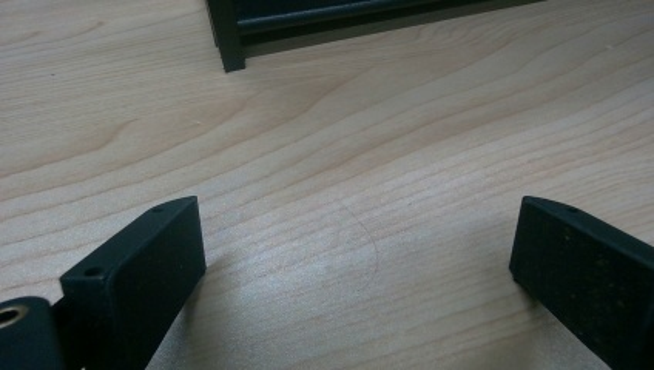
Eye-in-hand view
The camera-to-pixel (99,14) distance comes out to 199 mm.
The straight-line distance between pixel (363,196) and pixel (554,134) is 85 mm.
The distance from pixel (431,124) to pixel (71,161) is 144 mm.
